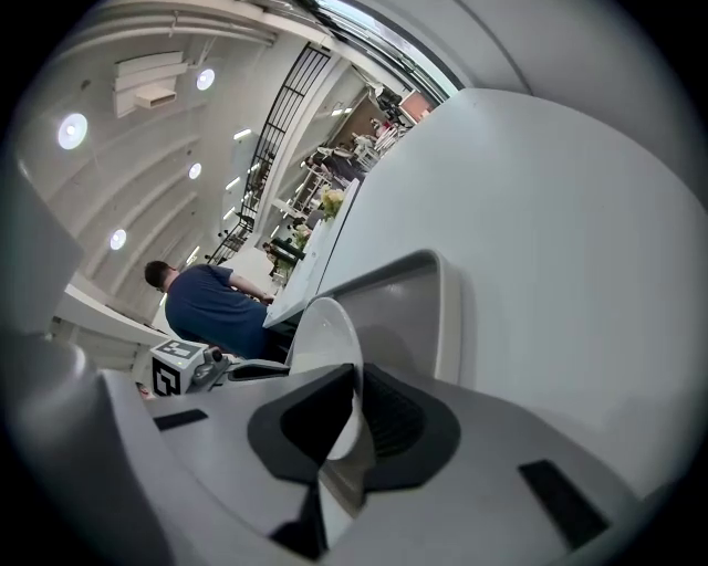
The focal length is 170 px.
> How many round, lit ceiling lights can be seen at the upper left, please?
There are four round, lit ceiling lights at the upper left.
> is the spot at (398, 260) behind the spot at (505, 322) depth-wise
yes
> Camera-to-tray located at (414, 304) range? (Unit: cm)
roughly 16.7 centimeters
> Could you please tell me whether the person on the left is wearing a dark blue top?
Yes, the person on the left is wearing a dark blue top.
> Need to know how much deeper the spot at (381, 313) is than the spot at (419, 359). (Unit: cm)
roughly 7.0 centimeters
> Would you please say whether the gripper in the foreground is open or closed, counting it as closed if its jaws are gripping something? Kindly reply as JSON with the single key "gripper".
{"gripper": "closed"}
